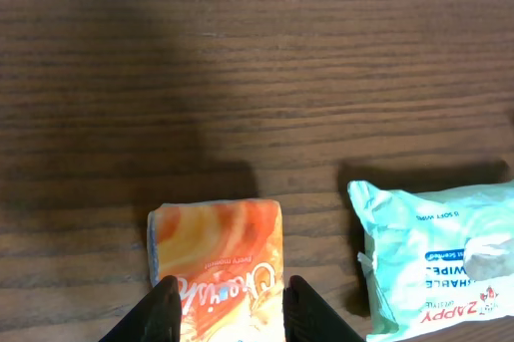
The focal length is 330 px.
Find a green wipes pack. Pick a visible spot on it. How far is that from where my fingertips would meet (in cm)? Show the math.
Where the fingertips would meet: at (225, 294), depth ~ 9.5 cm
Green wipes pack: at (453, 259), depth ~ 14.6 cm
Forward = object depth - fingertip depth = 14.6 - 9.5 = 5.1 cm
Right of the fingertips ~ 10.3 cm
Down from the fingertips ~ 0.2 cm
Straight-line distance = sqrt(forward**2 + right**2 + down**2) = sqrt(5.1**2 + 10.3**2 + 0.2**2) = 11.5 cm
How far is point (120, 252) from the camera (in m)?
0.141
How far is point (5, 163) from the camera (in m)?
0.132
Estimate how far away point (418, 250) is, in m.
0.145
